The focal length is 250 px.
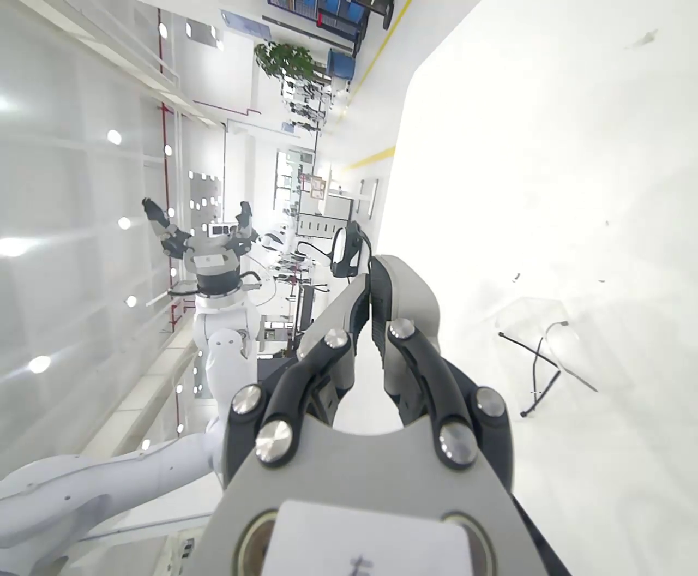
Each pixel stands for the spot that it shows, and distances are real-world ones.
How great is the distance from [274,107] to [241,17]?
2109 mm

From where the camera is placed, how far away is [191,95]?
18.187 feet

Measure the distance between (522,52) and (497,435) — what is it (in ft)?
1.305

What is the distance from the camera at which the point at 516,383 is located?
256mm

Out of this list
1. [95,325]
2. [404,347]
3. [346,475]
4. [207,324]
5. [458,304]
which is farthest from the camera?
[95,325]

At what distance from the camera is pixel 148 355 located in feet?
17.085

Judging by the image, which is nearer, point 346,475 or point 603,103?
point 346,475

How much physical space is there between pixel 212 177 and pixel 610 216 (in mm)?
7732

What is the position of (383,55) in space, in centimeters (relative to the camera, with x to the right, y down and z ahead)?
(17.1, -264.9, 301.5)

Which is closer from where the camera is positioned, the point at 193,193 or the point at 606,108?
the point at 606,108

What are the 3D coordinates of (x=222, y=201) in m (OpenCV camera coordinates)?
(-3.869, -1.800, 6.373)

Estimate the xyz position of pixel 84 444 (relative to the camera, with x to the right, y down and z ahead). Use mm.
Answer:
(-4576, 2800, 3859)

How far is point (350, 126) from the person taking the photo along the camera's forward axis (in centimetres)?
428.5

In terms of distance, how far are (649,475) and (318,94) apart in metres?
6.503

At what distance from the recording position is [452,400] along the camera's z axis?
0.217 feet

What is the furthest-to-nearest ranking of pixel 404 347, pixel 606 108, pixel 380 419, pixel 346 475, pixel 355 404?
1. pixel 355 404
2. pixel 380 419
3. pixel 606 108
4. pixel 404 347
5. pixel 346 475

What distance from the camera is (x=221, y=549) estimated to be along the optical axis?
0.146 feet

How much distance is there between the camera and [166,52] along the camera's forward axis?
5.029m

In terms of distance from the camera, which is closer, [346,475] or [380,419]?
[346,475]

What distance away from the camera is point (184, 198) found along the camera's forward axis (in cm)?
617.9

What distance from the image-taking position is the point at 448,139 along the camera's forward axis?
41.3 cm

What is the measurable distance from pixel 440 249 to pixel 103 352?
21.280ft
